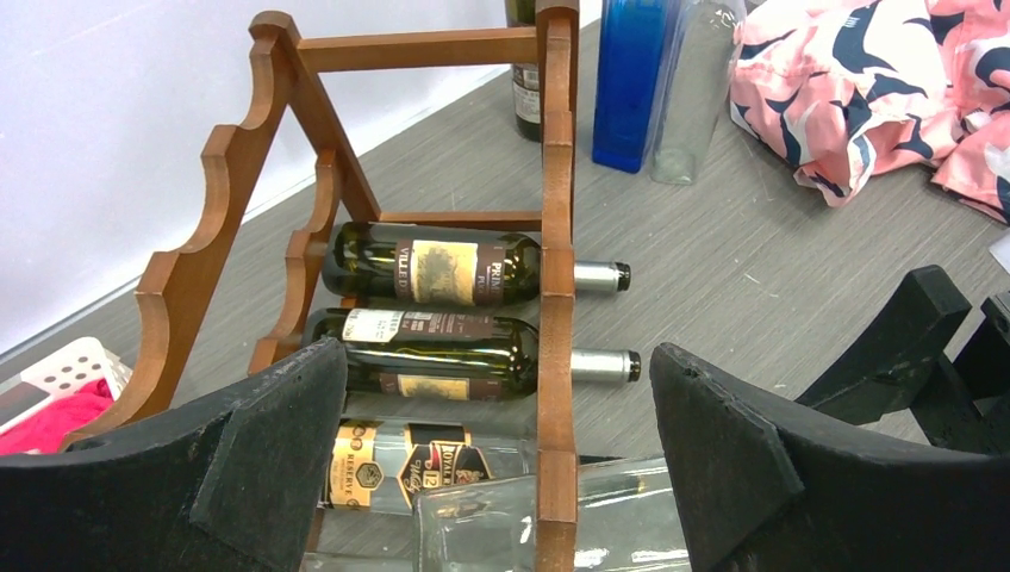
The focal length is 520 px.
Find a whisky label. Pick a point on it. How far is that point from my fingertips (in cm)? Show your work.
Where the fingertips would meet: pixel (496, 351), depth ≈ 14.9 cm
Whisky label: pixel (355, 476), depth ≈ 37.8 cm
Ahead = object depth − fingertip depth = 37.8 − 14.9 = 22.9 cm
Right of the fingertips ≈ -10.7 cm
Down from the fingertips ≈ 12.0 cm
Straight-line distance = √(ahead² + right² + down²) = √(22.9² + (-10.7)² + 12.0²) = 28.0 cm
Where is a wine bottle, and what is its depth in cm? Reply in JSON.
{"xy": [422, 265], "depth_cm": 47.0}
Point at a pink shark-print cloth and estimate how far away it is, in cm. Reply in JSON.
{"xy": [871, 82], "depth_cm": 48.2}
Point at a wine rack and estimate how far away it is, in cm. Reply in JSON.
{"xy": [288, 58], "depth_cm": 37.5}
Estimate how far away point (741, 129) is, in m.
0.625
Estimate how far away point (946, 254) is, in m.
0.513
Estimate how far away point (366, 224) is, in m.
0.497
